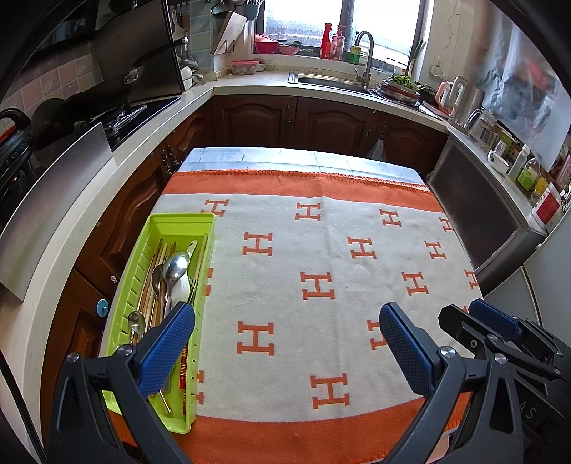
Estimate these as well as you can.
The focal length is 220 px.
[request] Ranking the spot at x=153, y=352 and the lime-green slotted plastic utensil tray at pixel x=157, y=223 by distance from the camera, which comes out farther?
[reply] lime-green slotted plastic utensil tray at pixel x=157, y=223
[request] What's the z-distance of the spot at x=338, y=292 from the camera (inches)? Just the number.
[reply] 11.9
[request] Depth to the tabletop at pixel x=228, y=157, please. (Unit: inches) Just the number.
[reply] 20.2
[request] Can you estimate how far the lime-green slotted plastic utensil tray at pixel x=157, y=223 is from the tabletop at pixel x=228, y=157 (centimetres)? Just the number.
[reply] 27.4
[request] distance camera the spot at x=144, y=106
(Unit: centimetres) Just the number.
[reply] 53.0
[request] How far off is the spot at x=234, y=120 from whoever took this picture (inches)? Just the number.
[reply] 32.4
